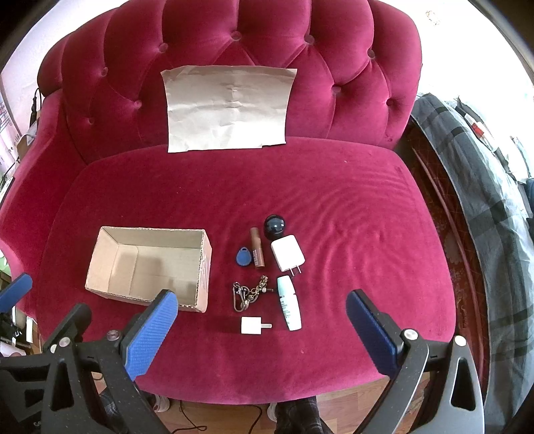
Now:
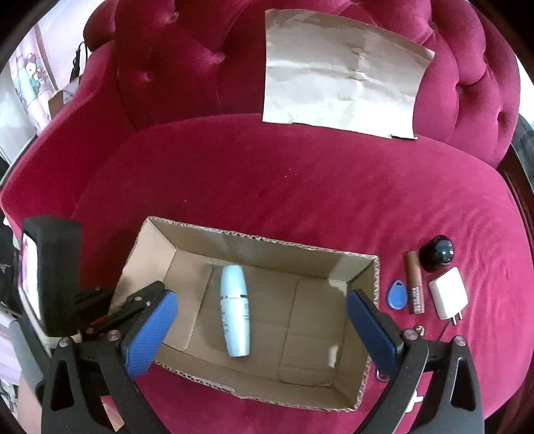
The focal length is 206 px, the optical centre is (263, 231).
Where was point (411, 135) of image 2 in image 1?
[282, 141]
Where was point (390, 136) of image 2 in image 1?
[261, 146]
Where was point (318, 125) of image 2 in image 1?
[205, 149]
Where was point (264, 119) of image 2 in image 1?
[169, 151]
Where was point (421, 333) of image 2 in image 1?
[265, 280]
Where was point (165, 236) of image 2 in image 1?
[112, 237]
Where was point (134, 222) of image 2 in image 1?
[94, 234]
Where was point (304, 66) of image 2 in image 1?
[193, 106]
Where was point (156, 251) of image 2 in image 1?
[107, 247]
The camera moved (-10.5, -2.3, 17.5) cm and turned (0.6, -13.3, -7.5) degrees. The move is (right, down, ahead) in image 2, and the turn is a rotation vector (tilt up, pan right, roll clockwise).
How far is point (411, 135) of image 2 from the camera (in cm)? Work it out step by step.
In image 1: (282, 141)
Lens distortion: too large to triangulate
Depth by eye: about 30.1 cm
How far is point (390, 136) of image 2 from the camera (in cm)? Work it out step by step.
In image 1: (261, 146)
Lens distortion: too large to triangulate
Depth by eye: about 30.6 cm
